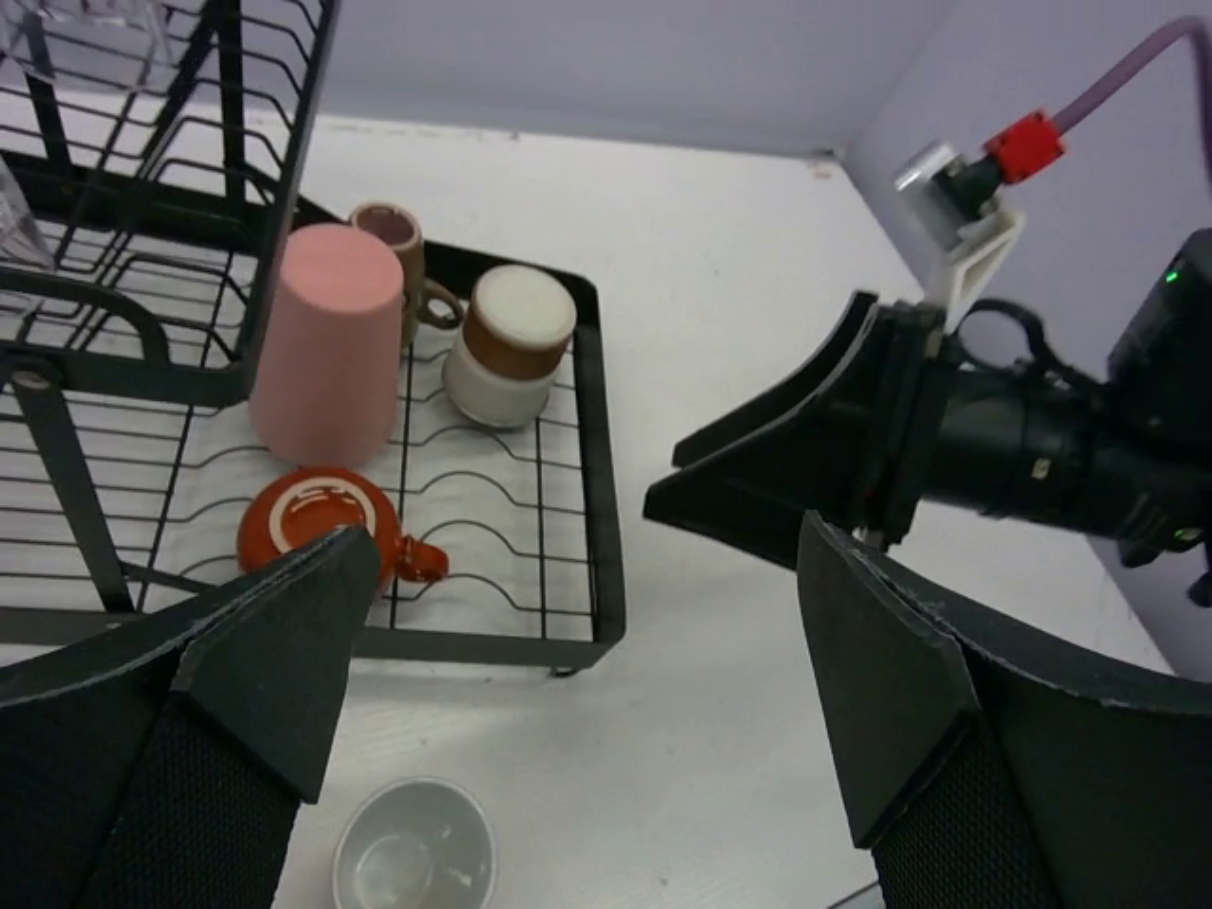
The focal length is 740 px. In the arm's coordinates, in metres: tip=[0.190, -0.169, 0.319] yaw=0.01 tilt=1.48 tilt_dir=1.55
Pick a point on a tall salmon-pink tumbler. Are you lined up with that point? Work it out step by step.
Tall salmon-pink tumbler: at (322, 402)
Going straight down, the gripper lands at: (411, 813)
Offset right in the image: about -0.081 m
Offset up in the image: about 0.194 m
Image right, in the arm's axes = (cos(yaw), sin(yaw)) = (cos(0.01), sin(0.01)) = (1.000, 0.010)
Image up, in the arm's axes = (-sin(yaw), cos(yaw)) = (-0.010, 1.000)
Move = offset right * image right + offset up * image up = -0.081 * (1.000, 0.010) + 0.194 * (-0.010, 1.000) = (-0.083, 0.193) m
Goal = tip + move = (0.190, -0.169) + (-0.083, 0.193) = (0.107, 0.024) m
Distance to move = sqrt((-0.083)^2 + 0.193^2) = 0.210 m
Lined up (within 0.02 m)? 0.210 >= 0.02, so no
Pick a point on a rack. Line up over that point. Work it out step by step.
Rack: at (133, 459)
Going straight down, the gripper lands at: (411, 813)
Offset right in the image: about -0.177 m
Offset up in the image: about 0.177 m
Image right, in the arm's axes = (cos(yaw), sin(yaw)) = (cos(0.01), sin(0.01)) = (1.000, 0.010)
Image up, in the arm's axes = (-sin(yaw), cos(yaw)) = (-0.010, 1.000)
Move = offset right * image right + offset up * image up = -0.177 * (1.000, 0.010) + 0.177 * (-0.010, 1.000) = (-0.179, 0.175) m
Goal = tip + move = (0.190, -0.169) + (-0.179, 0.175) = (0.011, 0.006) m
Distance to move = sqrt((-0.179)^2 + 0.175^2) = 0.250 m
Lined up to begin with (within 0.02 m)? 0.250 >= 0.02, so no
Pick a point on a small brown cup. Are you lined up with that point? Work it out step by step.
Small brown cup: at (381, 218)
Going straight down, the gripper lands at: (411, 813)
Offset right in the image: about -0.076 m
Offset up in the image: about 0.321 m
Image right, in the arm's axes = (cos(yaw), sin(yaw)) = (cos(0.01), sin(0.01)) = (1.000, 0.010)
Image up, in the arm's axes = (-sin(yaw), cos(yaw)) = (-0.010, 1.000)
Move = offset right * image right + offset up * image up = -0.076 * (1.000, 0.010) + 0.321 * (-0.010, 1.000) = (-0.079, 0.320) m
Goal = tip + move = (0.190, -0.169) + (-0.079, 0.320) = (0.111, 0.151) m
Distance to move = sqrt((-0.079)^2 + 0.320^2) = 0.330 m
Lined up (within 0.02 m)? 0.330 >= 0.02, so no
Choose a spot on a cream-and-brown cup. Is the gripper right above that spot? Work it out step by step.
Cream-and-brown cup: at (502, 360)
Going straight down, the gripper lands at: (411, 813)
Offset right in the image: about 0.013 m
Offset up in the image: about 0.252 m
Image right, in the arm's axes = (cos(yaw), sin(yaw)) = (cos(0.01), sin(0.01)) = (1.000, 0.010)
Image up, in the arm's axes = (-sin(yaw), cos(yaw)) = (-0.010, 1.000)
Move = offset right * image right + offset up * image up = 0.013 * (1.000, 0.010) + 0.252 * (-0.010, 1.000) = (0.010, 0.252) m
Goal = tip + move = (0.190, -0.169) + (0.010, 0.252) = (0.200, 0.083) m
Distance to move = sqrt(0.010^2 + 0.252^2) = 0.252 m
Lined up (within 0.02 m)? 0.252 >= 0.02, so no
